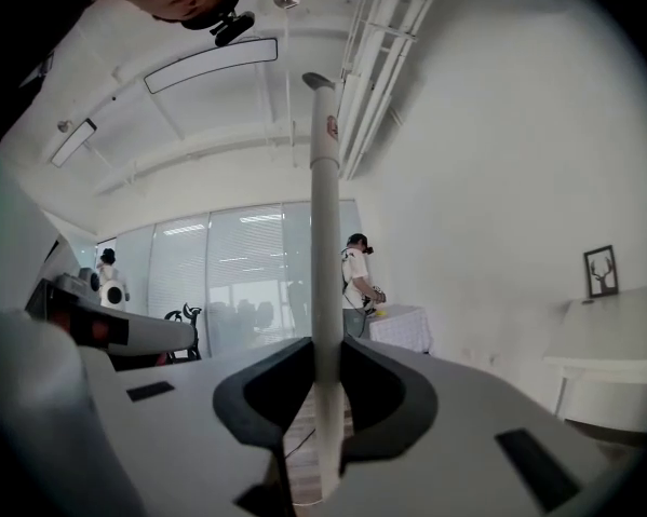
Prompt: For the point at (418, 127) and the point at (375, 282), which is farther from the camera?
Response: The point at (375, 282).

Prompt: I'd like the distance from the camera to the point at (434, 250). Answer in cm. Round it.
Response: 126 centimeters.

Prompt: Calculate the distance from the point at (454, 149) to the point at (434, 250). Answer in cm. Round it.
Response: 84 centimeters.

